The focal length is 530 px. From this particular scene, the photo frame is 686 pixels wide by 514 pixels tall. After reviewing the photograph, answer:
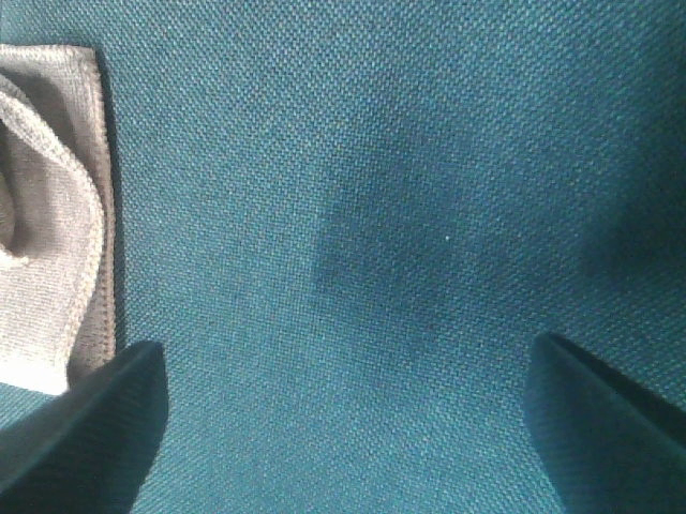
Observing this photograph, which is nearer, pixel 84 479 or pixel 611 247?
pixel 84 479

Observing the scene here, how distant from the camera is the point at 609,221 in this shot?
0.456ft

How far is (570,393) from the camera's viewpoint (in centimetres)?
10.1

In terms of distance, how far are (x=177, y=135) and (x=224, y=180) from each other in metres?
0.021

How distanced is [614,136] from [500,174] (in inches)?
1.12

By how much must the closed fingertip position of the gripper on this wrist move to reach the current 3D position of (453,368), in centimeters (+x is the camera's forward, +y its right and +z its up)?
(3.6, 3.2, -0.7)

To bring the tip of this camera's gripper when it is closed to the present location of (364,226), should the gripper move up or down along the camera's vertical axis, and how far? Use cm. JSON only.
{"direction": "up", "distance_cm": 3.5}

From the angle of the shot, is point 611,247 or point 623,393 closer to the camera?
point 623,393

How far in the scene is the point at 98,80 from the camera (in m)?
0.172

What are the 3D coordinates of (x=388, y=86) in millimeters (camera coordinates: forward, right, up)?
(149, 13, 42)

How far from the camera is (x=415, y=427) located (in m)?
0.164

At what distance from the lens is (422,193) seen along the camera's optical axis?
0.151m

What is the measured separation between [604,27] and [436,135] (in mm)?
47

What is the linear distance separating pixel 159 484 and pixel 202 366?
0.052m

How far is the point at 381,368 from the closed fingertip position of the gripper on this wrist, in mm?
45

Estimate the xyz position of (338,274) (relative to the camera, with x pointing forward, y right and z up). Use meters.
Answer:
(0.162, -0.002, -0.011)

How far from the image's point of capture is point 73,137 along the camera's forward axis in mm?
178

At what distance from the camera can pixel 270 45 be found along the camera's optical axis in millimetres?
156

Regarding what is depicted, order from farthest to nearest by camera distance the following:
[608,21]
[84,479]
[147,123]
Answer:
[147,123] → [608,21] → [84,479]

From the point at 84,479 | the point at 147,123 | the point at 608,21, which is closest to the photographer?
the point at 84,479

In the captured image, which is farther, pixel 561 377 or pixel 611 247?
pixel 611 247

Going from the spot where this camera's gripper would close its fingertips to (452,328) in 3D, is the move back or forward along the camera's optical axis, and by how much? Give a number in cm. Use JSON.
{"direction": "forward", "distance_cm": 3.4}

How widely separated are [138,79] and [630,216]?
14.8cm

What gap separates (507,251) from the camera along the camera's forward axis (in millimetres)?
147

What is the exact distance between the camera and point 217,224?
171 millimetres

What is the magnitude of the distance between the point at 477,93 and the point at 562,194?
3.5 cm

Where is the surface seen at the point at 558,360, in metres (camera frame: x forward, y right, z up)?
(0.105, 0.042, -0.024)
